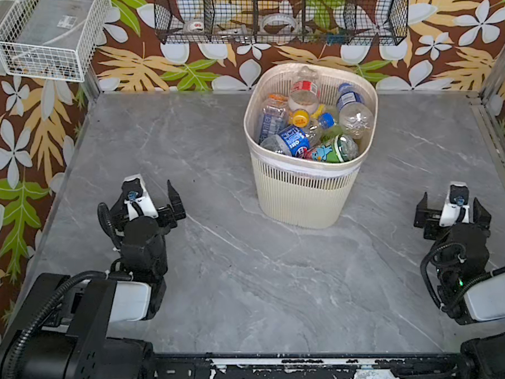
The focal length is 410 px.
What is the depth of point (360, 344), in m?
0.806
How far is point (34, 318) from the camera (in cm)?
42.9
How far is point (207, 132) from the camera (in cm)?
113.6
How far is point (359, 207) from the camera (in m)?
0.990
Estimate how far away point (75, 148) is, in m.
1.152
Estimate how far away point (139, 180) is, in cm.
76.5
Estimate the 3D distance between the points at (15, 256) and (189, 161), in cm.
43.6
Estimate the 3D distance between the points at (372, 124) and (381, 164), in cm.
34.5
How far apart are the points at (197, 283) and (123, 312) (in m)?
0.300
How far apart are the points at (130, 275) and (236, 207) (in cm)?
36.6
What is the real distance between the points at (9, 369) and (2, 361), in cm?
1.4
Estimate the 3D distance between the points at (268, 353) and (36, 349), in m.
0.492
